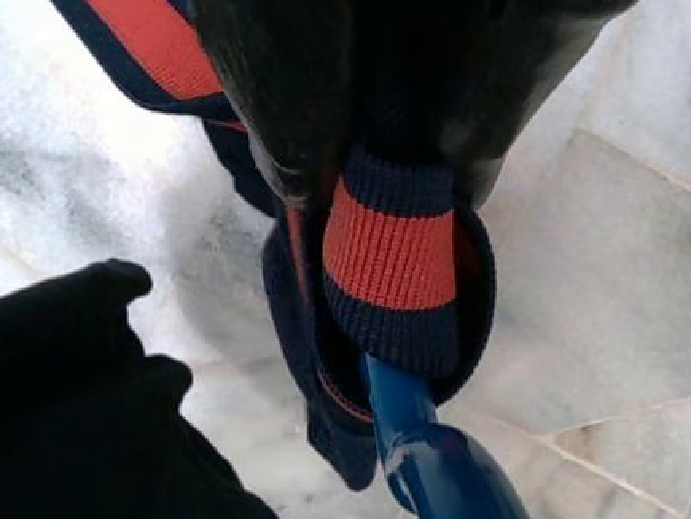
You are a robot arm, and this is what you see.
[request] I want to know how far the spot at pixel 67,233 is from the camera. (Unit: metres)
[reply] Approximately 0.624 metres
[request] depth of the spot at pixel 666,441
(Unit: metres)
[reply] Approximately 0.694 metres
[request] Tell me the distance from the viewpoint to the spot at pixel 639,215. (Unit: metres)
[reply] Approximately 0.659 metres
